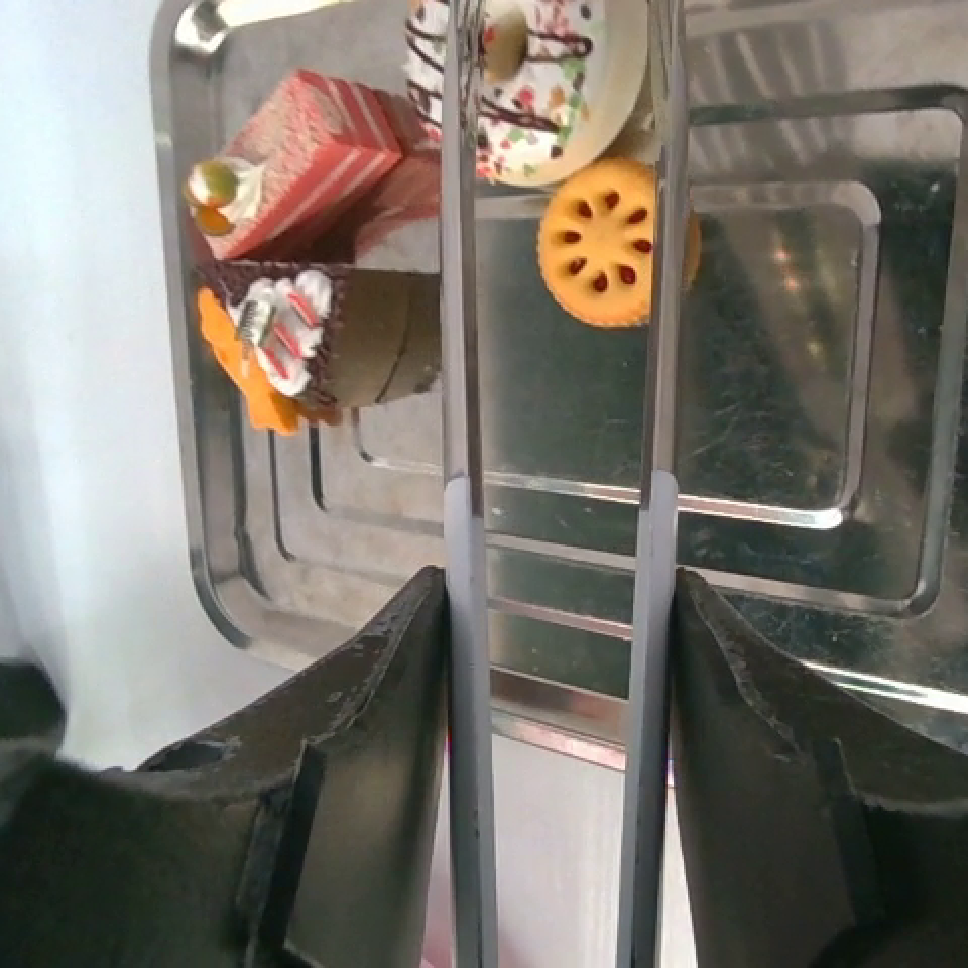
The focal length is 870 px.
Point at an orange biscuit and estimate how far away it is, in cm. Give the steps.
Location: (608, 243)
Edge pixels: (591, 324), (603, 159)
Span in the image = √((603 - 591)² + (324 - 159)²) = 165 px
Actual span ≈ 4.5 cm
Depth = focal length · actual span / span in the image = 870 · 4.5 / 165 = 23.7 cm
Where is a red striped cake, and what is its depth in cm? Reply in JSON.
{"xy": [317, 148], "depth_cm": 25.7}
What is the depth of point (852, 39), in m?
0.211
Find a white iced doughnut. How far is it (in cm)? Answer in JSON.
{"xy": [537, 61], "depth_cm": 22.0}
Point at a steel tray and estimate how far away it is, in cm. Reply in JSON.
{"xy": [761, 424], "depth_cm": 24.0}
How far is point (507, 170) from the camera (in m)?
0.236
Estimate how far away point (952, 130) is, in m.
0.204
